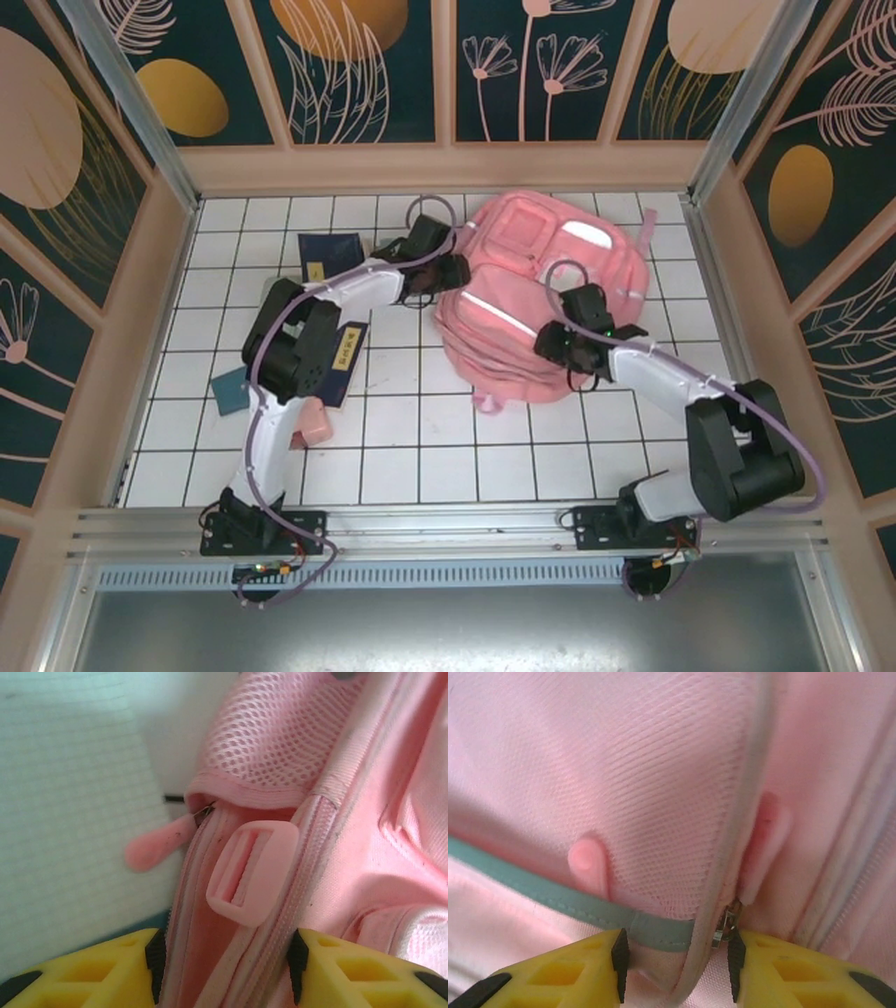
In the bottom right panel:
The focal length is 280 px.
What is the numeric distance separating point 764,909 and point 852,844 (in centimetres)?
3.2

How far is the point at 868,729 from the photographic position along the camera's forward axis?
7.4 cm

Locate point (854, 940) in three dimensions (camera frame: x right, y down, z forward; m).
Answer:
(0.056, 0.030, 0.084)

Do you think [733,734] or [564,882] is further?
[564,882]

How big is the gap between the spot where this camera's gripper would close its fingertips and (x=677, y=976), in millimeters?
10

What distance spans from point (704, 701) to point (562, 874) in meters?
0.073

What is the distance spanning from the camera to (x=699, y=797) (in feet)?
0.230

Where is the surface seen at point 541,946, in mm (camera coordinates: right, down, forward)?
(-53, 42, 112)

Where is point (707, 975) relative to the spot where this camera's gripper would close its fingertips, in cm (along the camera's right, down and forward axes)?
(1.1, 1.2, 0.3)

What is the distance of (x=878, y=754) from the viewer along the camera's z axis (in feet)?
0.241

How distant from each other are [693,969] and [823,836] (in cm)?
5.6

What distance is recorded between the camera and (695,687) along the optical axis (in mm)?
64

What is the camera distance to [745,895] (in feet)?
0.274

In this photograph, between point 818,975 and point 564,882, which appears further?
point 564,882

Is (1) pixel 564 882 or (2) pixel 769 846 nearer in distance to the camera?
(2) pixel 769 846

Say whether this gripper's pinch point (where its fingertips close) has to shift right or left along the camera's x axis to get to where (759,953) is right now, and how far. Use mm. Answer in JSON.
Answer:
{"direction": "right", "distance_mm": 21}

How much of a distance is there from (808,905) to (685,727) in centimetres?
6.4

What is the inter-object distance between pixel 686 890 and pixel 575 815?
0.042 meters

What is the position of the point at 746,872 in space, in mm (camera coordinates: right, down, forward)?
(22, 9, 82)

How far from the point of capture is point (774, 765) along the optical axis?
0.255ft

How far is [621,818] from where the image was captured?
0.255ft

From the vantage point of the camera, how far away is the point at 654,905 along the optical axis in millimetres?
85

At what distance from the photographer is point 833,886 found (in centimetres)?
8.1

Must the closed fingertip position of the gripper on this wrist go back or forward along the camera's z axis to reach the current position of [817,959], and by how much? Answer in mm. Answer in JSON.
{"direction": "back", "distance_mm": 26}
